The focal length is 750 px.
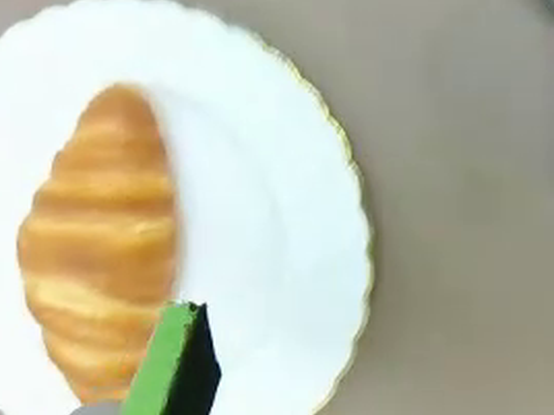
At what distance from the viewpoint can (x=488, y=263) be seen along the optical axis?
0.310 m

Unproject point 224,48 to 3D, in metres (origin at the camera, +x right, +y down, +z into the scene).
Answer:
(-0.023, -0.066, 0.306)

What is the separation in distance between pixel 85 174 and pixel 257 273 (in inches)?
3.30

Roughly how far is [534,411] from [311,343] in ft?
0.346

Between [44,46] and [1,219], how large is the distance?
8.5cm

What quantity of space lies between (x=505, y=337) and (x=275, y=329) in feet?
0.326

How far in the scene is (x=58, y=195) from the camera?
30.9 cm

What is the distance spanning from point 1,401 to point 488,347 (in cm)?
23.6

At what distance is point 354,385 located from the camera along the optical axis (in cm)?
32.8

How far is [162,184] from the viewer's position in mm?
316

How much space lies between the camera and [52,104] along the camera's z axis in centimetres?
32.7

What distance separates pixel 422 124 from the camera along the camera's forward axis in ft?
1.010

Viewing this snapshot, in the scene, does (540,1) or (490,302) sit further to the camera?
(490,302)

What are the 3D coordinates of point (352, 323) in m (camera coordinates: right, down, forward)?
(0.031, 0.049, 0.309)

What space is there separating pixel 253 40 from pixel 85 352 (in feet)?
0.499

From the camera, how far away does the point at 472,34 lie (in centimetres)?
29.9

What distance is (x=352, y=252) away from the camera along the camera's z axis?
1.000 ft

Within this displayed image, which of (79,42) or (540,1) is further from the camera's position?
(79,42)

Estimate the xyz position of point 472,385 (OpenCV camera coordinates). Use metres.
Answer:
(0.085, 0.081, 0.318)

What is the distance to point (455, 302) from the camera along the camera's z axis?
0.315m
